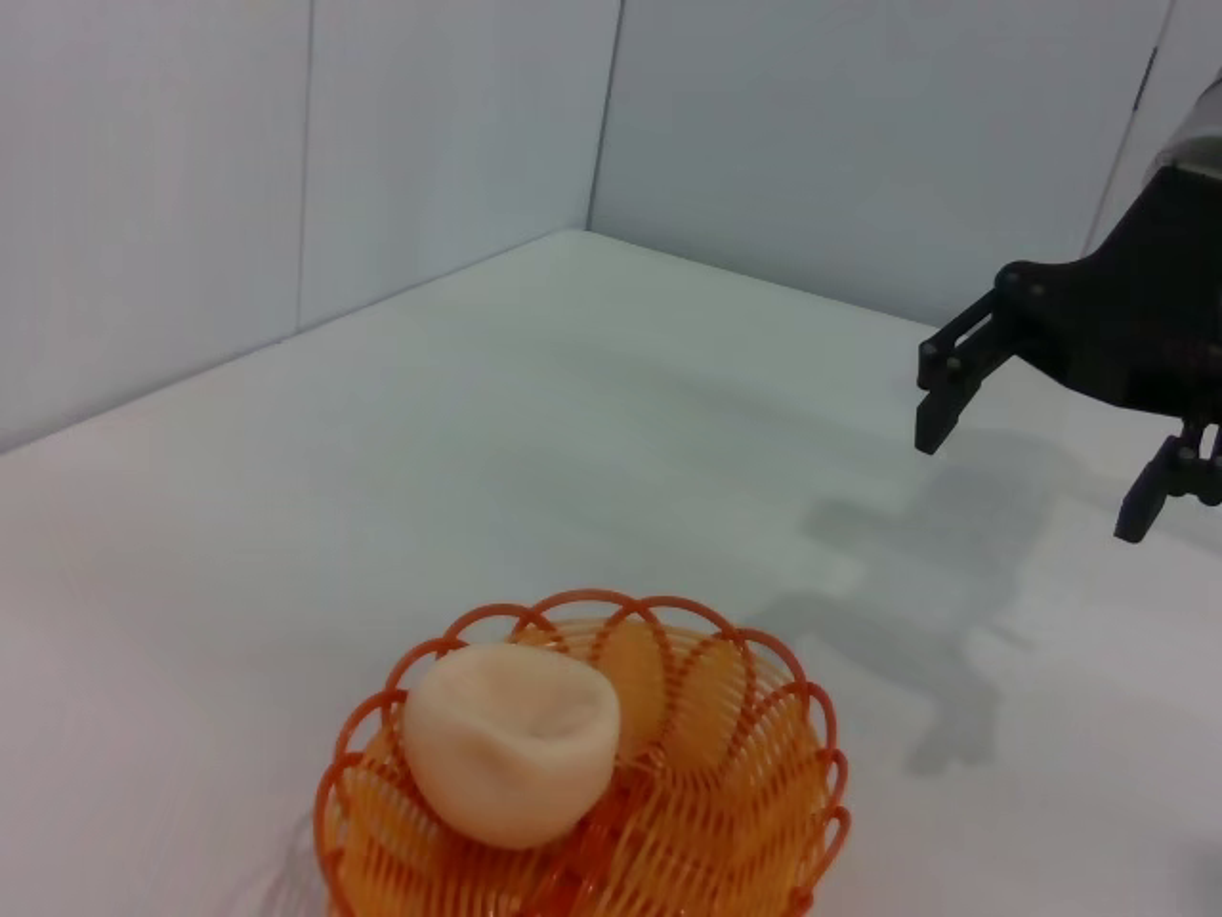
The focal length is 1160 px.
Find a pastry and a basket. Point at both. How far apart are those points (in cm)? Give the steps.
Pastry: pixel (512, 738), depth ≈ 31.5 cm
Basket: pixel (764, 805), depth ≈ 34.2 cm
Difference in the image plane ≈ 7.6 cm
Depth difference = 34.2 − 31.5 = 2.7 cm
Total distance = √(difference in the image plane² + depth difference²) = √(7.6² + 2.7²) = 8.1 cm
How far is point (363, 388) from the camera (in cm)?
62.8
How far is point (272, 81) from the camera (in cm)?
59.1
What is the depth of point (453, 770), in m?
0.315
